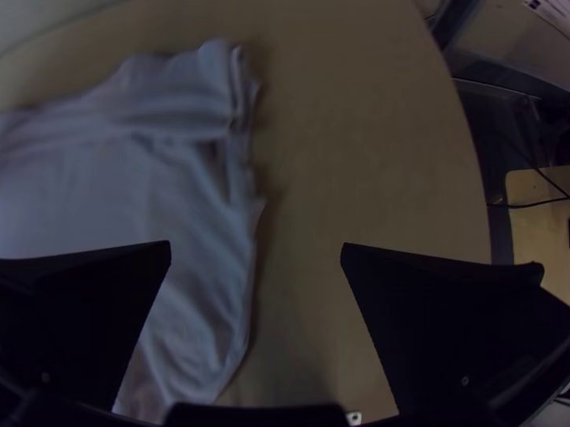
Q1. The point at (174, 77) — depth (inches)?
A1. Approximately 12 inches.

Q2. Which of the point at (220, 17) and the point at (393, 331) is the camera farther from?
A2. The point at (220, 17).

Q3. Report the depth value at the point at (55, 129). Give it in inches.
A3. Approximately 11 inches.

